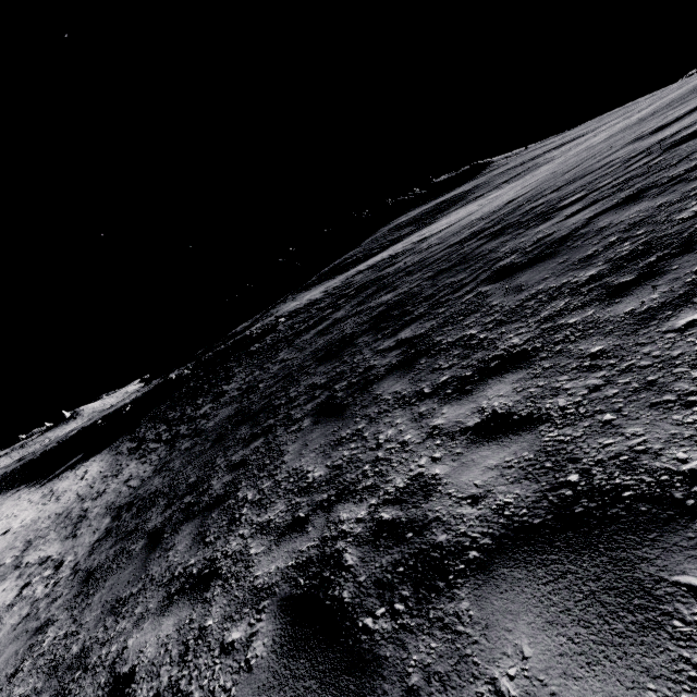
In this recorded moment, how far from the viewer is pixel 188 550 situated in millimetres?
5090

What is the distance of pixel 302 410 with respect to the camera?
24.7 feet

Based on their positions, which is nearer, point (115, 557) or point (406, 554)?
point (406, 554)

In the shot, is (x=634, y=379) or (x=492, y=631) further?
(x=634, y=379)

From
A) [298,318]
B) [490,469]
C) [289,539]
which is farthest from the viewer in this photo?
[298,318]

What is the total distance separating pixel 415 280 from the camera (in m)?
11.7

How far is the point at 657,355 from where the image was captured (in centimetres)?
239

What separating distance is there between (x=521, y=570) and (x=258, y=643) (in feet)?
6.53

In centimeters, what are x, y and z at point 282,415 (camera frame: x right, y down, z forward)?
(-156, 159, 826)

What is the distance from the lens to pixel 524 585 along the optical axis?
1.68 meters

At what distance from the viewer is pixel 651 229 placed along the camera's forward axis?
4.09m

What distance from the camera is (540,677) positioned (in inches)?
53.2

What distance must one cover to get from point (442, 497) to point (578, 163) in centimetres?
1357

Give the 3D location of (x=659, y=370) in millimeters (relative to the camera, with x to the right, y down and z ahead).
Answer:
(2021, 145, 2266)

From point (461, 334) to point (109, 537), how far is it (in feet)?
34.4

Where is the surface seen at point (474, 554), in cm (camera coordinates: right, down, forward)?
(72, 118, 200)

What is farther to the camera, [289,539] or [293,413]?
[293,413]

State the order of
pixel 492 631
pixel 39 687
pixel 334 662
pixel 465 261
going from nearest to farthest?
pixel 492 631 < pixel 334 662 < pixel 39 687 < pixel 465 261

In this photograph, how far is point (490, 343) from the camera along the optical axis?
14.3 ft

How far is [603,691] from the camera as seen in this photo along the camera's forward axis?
3.98ft

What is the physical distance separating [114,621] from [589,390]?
6283 mm

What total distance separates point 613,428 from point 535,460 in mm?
489

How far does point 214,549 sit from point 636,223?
6.92 m
